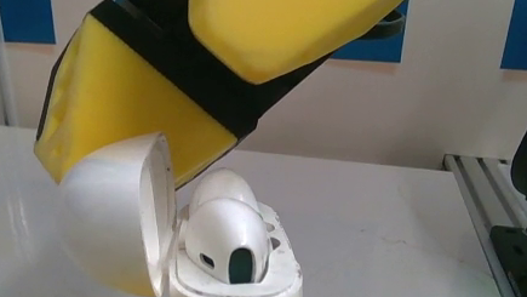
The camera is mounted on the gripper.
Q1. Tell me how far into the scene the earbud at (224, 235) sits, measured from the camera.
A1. 6.8 centimetres.

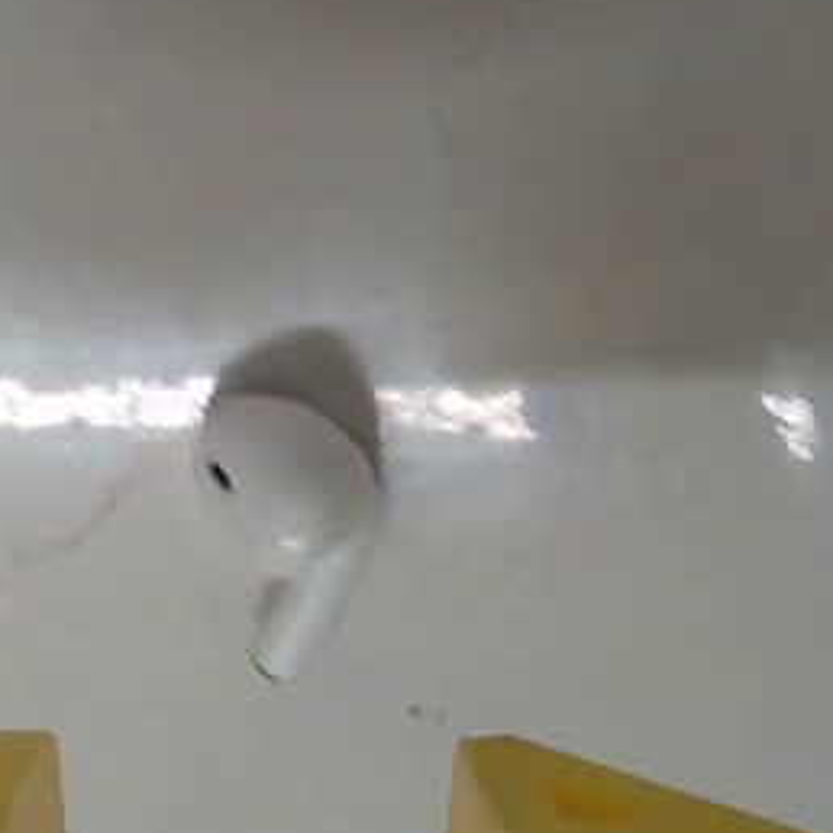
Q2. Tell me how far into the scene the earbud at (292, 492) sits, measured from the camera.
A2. 11.8 centimetres.

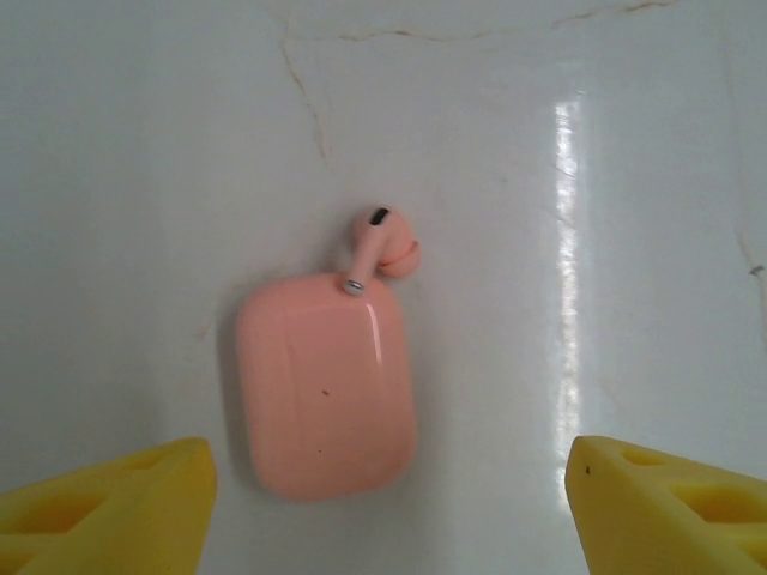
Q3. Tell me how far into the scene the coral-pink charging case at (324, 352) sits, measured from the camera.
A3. 11.7 centimetres.

